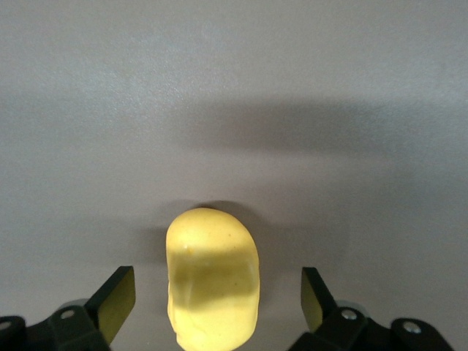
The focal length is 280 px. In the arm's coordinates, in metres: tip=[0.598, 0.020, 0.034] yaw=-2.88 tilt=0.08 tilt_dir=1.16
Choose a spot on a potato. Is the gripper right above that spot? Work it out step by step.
Potato: at (213, 274)
Going straight down, the gripper lands at: (218, 285)
Gap right in the image ≈ -0.001 m
Gap up in the image ≈ 0.014 m
Image right, in the arm's axes = (cos(yaw), sin(yaw)) = (cos(-2.88), sin(-2.88)) = (-0.966, -0.259)
Image up, in the arm's axes = (-sin(yaw), cos(yaw)) = (0.259, -0.966)
Move = gap right * image right + gap up * image up = -0.001 * (-0.966, -0.259) + 0.014 * (0.259, -0.966) = (0.005, -0.013) m
New position = tip + move = (0.598, 0.020) + (0.005, -0.013) = (0.603, 0.007) m
Length of the move = sqrt(0.005^2 + (-0.013)^2) = 0.014 m
Lined up (within 0.02 m)? 0.014 < 0.02, so yes
